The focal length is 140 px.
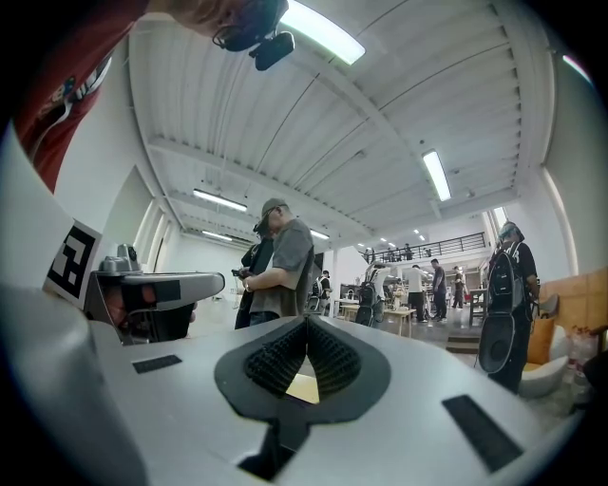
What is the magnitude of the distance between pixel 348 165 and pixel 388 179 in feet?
2.650

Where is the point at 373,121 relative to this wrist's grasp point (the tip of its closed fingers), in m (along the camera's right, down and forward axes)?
(0.839, -1.557, 1.257)

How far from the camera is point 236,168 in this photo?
224.2 centimetres

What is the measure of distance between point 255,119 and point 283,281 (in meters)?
2.069

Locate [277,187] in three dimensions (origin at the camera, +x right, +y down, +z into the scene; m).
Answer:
(-0.558, -1.094, 2.670)

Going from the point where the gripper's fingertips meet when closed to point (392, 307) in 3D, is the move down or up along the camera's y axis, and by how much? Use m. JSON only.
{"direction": "down", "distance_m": 1.214}

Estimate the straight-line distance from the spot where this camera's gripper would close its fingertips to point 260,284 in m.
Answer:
0.651

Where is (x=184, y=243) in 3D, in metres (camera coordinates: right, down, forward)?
(-4.264, 0.004, 4.153)

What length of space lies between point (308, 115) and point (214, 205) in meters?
3.422

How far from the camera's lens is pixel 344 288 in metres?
4.138

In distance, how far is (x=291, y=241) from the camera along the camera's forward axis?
2.457 feet

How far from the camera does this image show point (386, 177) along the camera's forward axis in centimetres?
219.7

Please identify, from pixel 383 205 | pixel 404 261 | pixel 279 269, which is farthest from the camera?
pixel 404 261

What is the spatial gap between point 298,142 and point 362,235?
310.9 centimetres

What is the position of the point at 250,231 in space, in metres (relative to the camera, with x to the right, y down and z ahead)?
(-1.992, -0.434, 4.891)

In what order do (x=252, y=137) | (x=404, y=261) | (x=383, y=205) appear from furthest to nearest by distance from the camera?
(x=404, y=261) > (x=383, y=205) > (x=252, y=137)

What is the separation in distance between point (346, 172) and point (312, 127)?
965 millimetres

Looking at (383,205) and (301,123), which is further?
(383,205)

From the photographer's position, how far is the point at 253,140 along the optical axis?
179.8cm

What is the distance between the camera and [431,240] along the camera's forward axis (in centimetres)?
354.4

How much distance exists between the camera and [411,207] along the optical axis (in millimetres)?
2843

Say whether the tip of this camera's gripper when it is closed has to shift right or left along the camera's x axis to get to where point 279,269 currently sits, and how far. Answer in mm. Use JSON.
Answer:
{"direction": "left", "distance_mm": 125}

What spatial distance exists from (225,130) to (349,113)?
171.3 cm

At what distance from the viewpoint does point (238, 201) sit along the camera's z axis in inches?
136.66

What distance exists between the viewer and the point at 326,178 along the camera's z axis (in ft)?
8.181

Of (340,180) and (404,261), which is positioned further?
(404,261)

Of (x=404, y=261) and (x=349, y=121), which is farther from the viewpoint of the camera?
(x=404, y=261)
